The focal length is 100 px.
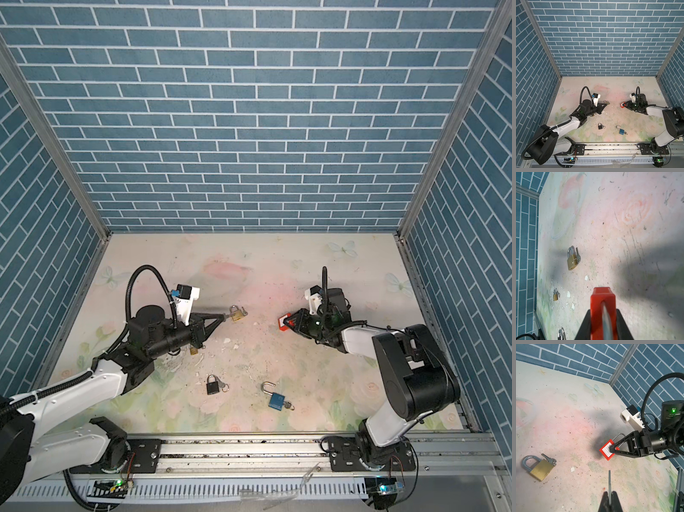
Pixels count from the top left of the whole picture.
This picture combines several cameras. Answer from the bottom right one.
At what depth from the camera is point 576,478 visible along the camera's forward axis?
243 millimetres

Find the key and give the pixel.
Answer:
(609,481)

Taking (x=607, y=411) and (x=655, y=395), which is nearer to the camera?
(x=607, y=411)

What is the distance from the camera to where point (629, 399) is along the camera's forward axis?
751 millimetres

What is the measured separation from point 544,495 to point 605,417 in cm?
34.1

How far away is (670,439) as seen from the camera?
0.842ft

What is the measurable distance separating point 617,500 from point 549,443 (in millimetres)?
235

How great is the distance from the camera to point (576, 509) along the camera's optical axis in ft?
0.667

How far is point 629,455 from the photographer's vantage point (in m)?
0.258

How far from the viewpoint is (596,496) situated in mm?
238

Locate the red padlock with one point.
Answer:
(606, 451)

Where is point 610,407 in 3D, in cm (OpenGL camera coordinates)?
(6.1, 10.3, -56.3)

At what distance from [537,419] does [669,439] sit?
358 mm

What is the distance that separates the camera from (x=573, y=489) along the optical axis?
8.86 inches

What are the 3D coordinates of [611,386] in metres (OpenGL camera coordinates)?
(0.097, 0.299, -0.815)

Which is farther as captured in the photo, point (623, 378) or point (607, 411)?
point (623, 378)

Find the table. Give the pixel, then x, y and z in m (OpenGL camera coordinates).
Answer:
(561,419), at (-0.117, 0.022, -0.333)

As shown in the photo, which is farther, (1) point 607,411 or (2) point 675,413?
(1) point 607,411

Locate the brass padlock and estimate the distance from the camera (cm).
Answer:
(539, 469), 21.1 cm

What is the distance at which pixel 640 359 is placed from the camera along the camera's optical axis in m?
0.661

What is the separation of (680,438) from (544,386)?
45.7cm
